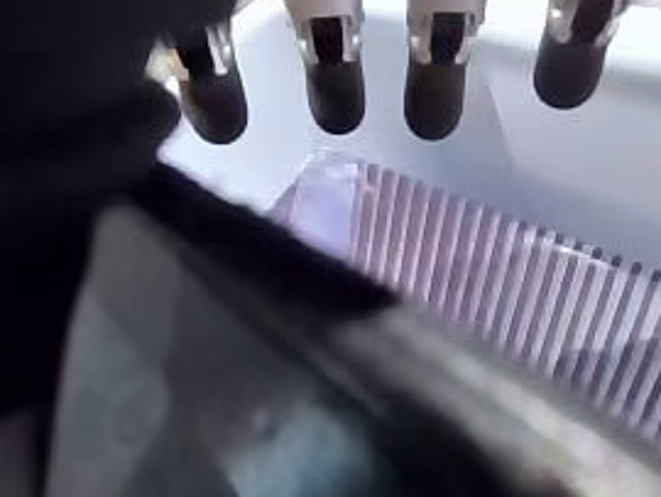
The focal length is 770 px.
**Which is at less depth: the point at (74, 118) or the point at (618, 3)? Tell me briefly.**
Looks like the point at (74, 118).

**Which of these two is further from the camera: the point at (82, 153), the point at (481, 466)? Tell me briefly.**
Looks like the point at (481, 466).

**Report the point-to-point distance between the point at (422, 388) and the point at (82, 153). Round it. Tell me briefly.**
roughly 6 cm

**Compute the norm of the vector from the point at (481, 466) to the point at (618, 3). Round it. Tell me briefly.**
About 8 cm, straight-line.

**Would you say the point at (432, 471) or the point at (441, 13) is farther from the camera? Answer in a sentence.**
It's the point at (441, 13).

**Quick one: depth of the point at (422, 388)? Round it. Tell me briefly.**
Roughly 11 cm.

